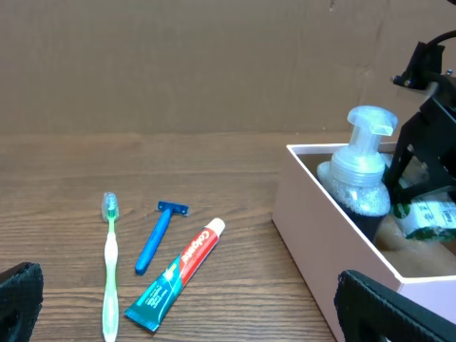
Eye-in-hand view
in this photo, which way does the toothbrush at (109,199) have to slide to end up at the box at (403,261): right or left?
right
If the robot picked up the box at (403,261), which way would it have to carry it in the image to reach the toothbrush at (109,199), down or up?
up
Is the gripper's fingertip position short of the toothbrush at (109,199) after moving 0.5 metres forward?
no
